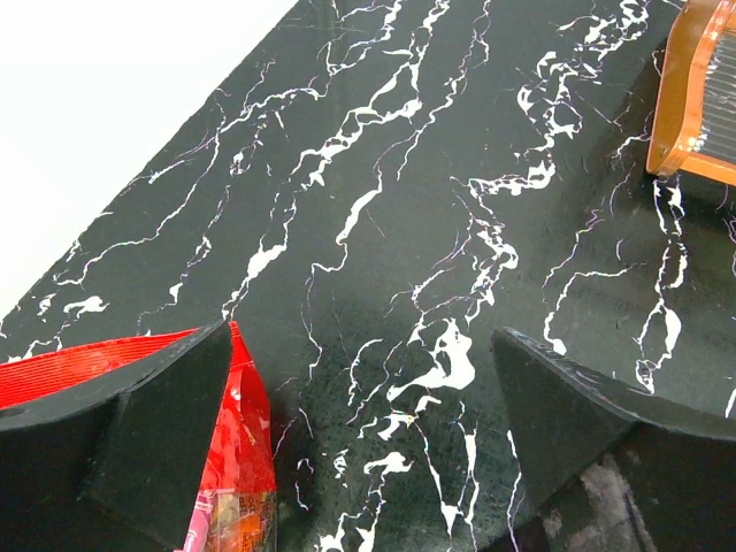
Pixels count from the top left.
The distance separating the red bag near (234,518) from the fingertips is 0.079m.
